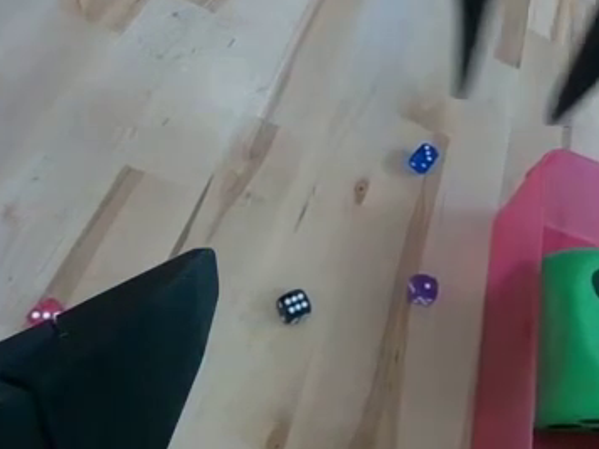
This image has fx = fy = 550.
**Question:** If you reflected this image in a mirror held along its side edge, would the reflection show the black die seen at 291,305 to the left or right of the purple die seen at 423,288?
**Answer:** right

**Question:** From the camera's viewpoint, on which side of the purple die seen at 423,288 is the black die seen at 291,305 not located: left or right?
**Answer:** right

